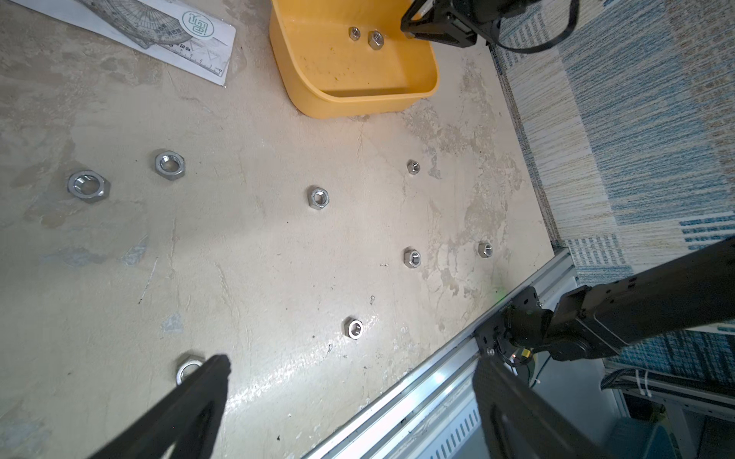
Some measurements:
the small nut located at (412, 257) fingertip range = 301 mm
